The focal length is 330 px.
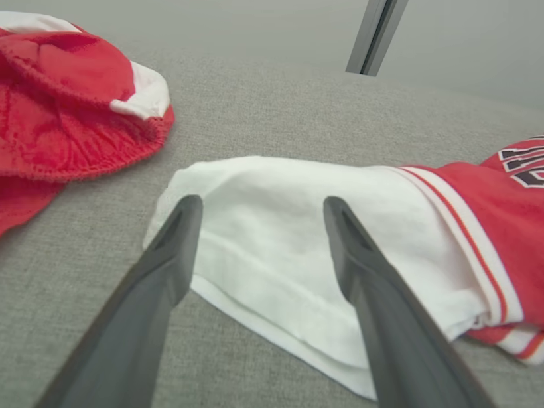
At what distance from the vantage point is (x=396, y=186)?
0.135 meters

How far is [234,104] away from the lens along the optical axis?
0.809ft

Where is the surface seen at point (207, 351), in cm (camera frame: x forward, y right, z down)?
(12.5, -2.4, 5.6)

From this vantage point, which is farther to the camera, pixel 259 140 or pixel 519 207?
pixel 259 140

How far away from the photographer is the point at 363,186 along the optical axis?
13.3 centimetres

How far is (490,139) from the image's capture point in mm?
260

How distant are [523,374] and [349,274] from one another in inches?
4.49

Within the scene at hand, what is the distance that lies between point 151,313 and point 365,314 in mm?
47

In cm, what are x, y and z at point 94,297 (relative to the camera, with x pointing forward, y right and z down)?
(13.1, -7.1, 3.7)

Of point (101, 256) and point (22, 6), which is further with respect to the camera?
point (22, 6)

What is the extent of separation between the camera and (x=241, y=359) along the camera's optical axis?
0.408 feet

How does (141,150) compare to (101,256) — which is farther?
(141,150)

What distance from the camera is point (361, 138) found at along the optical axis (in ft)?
0.769

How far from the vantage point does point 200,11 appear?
55.0 centimetres

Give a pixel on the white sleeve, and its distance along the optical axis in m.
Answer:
[274,247], 0.136 m

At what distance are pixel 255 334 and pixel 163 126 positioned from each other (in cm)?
12.3

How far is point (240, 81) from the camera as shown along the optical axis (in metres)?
0.278

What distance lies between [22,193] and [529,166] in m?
0.264
